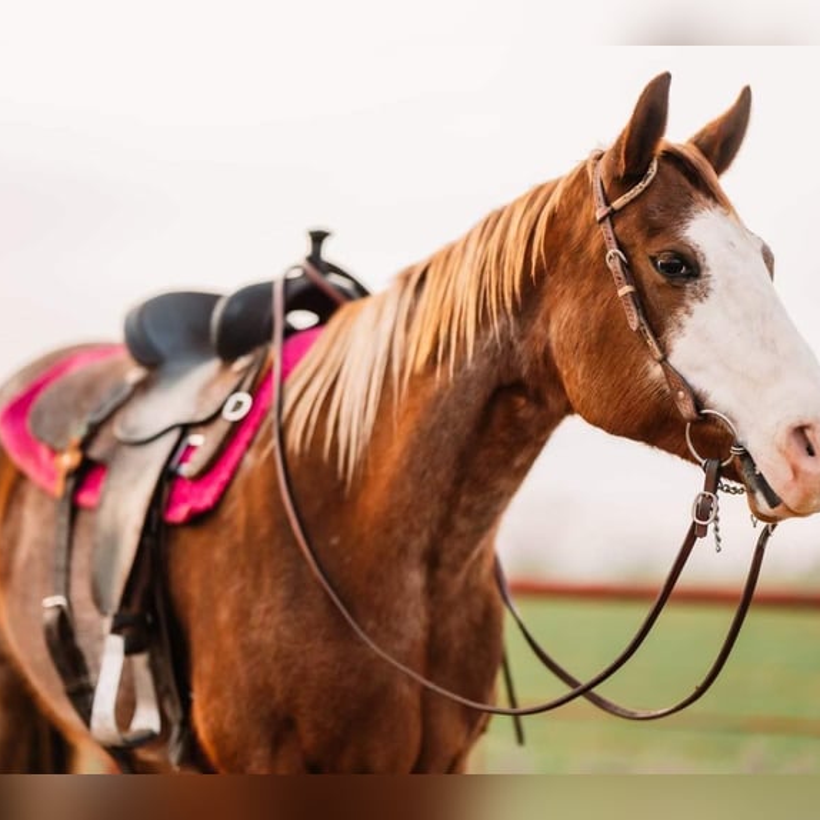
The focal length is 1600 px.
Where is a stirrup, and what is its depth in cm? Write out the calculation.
Position in the image: (110, 696)
Edge pixels: (119, 635), (127, 747)
Apparent size = √((127 − 119)² + (747 − 635)²) = 112 px
Real size ≈ 18.7 cm
Distance = focal length × real size / apparent size = 1600 × 18.7 / 112 = 267.1 cm
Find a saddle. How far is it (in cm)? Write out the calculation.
Position in the image: (143, 466)
Edge pixels: (83, 719), (310, 235)
Apparent size = √((310 − 83)² + (719 − 235)²) = 535 px
Real size ≈ 94.5 cm
Distance = focal length × real size / apparent size = 1600 × 94.5 / 535 = 282.6 cm
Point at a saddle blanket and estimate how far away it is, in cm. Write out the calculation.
Position in the image: (92, 482)
Edge pixels: (3, 445), (257, 427)
Apparent size = √((257 − 3)² + (445 − 427)²) = 255 px
Real size ≈ 45.9 cm
Distance = focal length × real size / apparent size = 1600 × 45.9 / 255 = 288.0 cm
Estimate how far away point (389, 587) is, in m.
2.458
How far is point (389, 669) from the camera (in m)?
2.449
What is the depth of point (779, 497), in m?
2.139
